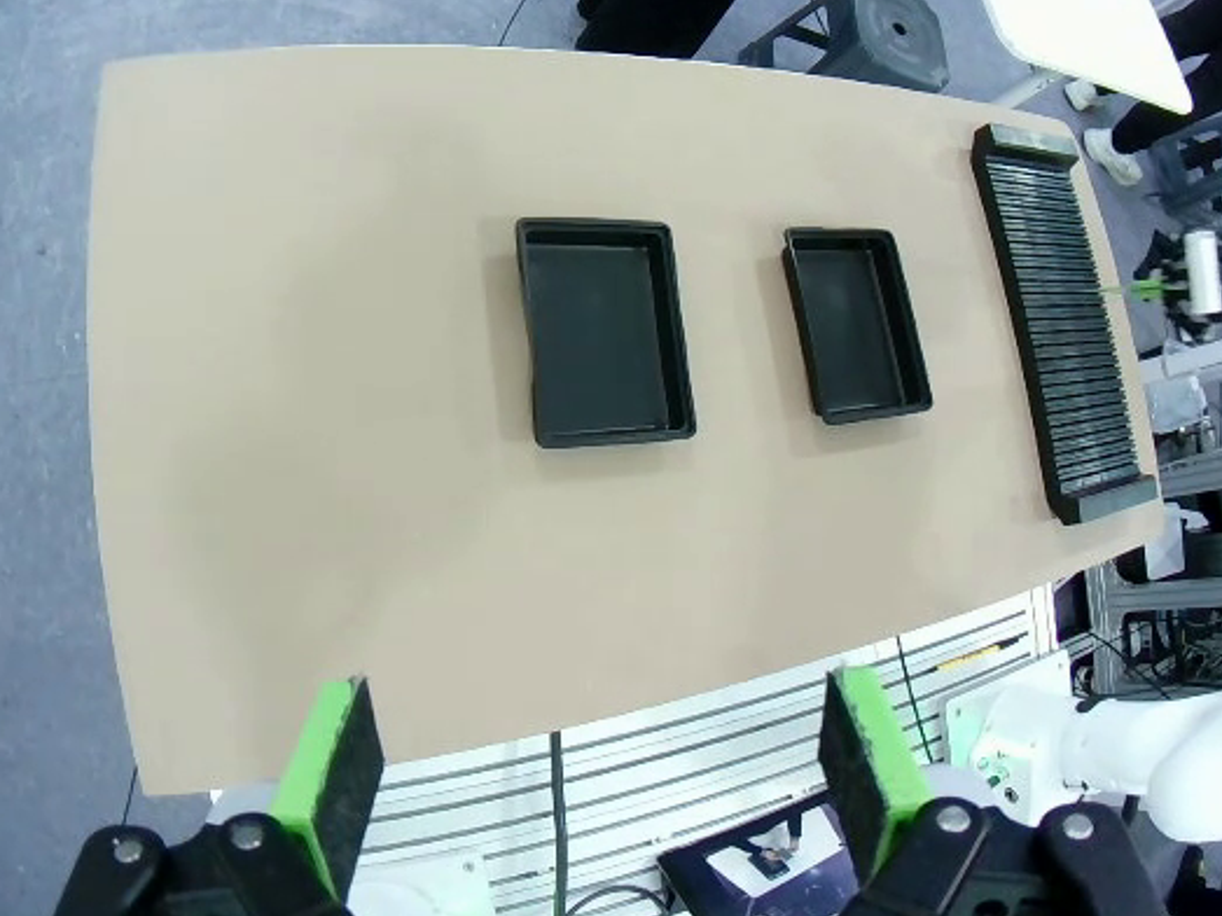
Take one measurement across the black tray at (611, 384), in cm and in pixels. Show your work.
Actual size ~ 18.7 cm
Edges: (595, 220), (616, 441)
Size in the image = sqrt((616 - 595)**2 + (441 - 220)**2) = 222 px
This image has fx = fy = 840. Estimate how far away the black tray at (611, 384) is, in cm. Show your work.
Distance = focal length * actual size / size in the image = 840 * 18.7 / 222 = 70.8 cm
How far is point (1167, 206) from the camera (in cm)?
260.8
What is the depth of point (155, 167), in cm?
59.2
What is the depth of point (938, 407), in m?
0.834
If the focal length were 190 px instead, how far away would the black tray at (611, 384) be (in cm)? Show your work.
Distance = focal length * actual size / size in the image = 190 * 18.7 / 222 = 16.0 cm
